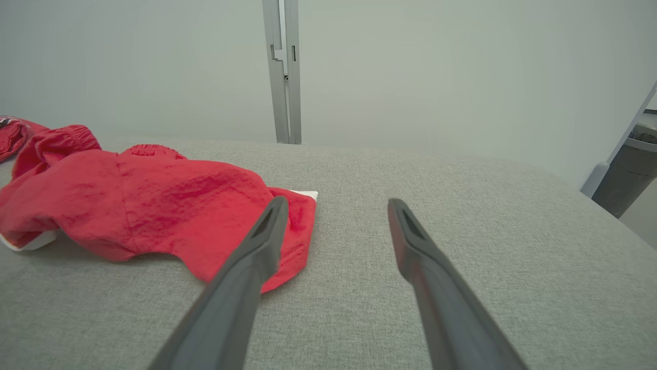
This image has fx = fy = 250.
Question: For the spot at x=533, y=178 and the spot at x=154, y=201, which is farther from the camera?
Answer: spot at x=533, y=178

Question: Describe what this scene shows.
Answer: A gripper's two fingers reach over a grey, textured surface with a crumpled piece of red fabric lying on the left. Behind the surface are pale, plain panels with a metal upright strip between them. A dark grey object is partly visible at the right edge.

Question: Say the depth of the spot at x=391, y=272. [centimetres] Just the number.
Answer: 22.0

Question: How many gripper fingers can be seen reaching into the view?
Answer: Two gripper fingers.

